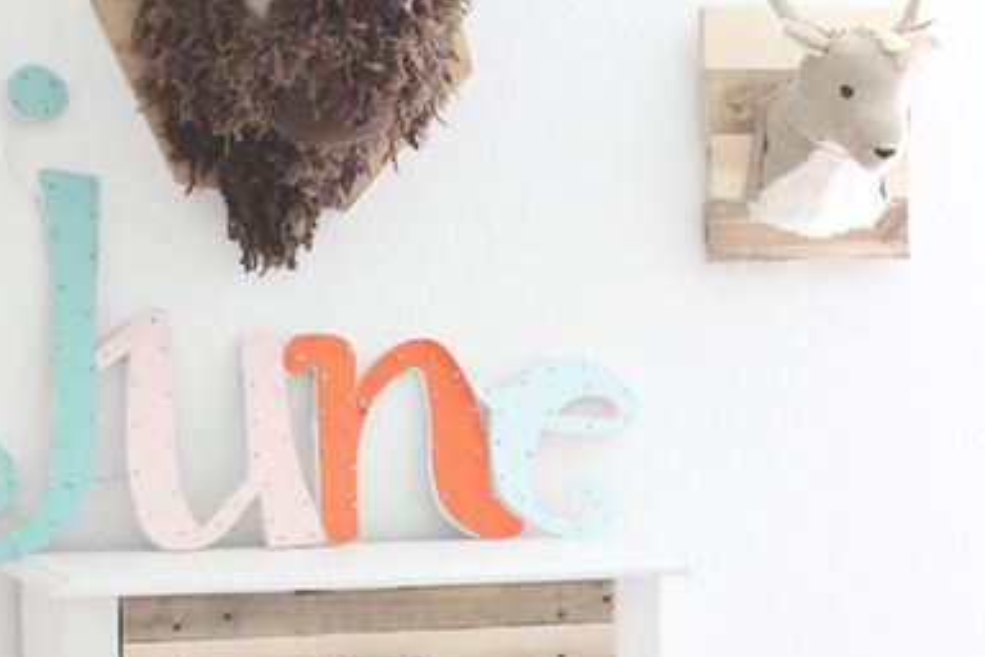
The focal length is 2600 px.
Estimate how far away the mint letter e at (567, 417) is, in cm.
335.7
